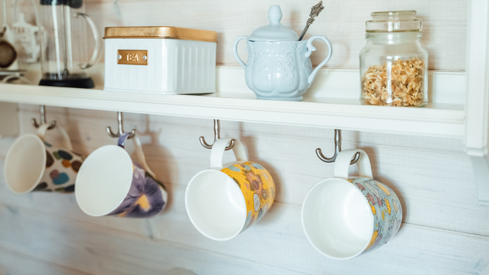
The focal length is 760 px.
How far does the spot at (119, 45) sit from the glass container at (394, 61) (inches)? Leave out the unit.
14.3
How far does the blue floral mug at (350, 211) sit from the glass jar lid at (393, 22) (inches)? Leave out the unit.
9.8
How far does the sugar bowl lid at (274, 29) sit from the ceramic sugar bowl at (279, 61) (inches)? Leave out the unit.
1.6
